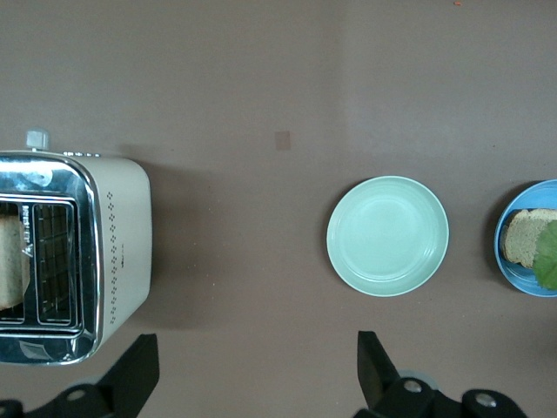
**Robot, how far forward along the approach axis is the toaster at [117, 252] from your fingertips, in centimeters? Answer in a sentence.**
The remaining forward travel before the fingers are even with the toaster at [117, 252] is 25.4 centimetres.

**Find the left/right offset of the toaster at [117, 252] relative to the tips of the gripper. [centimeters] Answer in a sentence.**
Measured sideways from the fingers, the position of the toaster at [117, 252] is 19.4 centimetres to the left.

